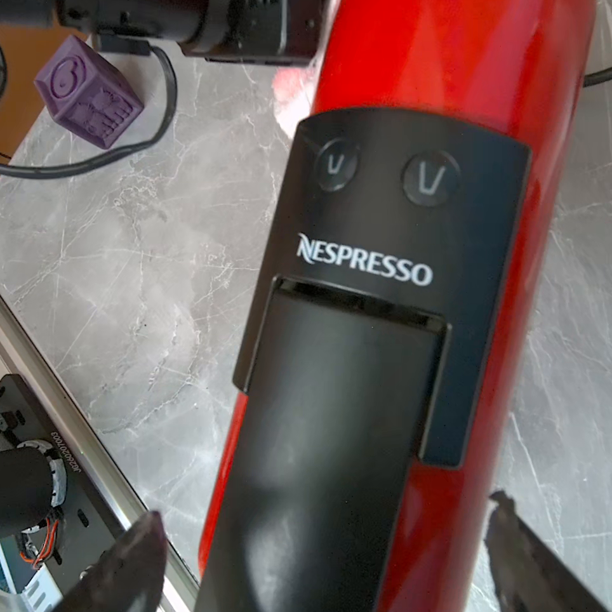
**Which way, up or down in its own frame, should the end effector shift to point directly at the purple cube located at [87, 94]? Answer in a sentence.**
It's up in the gripper's frame.

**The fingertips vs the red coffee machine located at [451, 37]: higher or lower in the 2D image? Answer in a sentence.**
In the 2D image, the fingertips appear lower than the red coffee machine located at [451, 37].

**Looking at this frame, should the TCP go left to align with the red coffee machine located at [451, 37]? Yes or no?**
No

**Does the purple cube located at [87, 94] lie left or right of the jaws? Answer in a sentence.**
Pretty sure it's left.

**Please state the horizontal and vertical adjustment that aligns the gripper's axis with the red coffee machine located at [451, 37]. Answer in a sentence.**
It's 29 mm right and 93 mm up.

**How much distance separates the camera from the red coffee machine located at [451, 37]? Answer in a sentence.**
The depth is 104 mm.

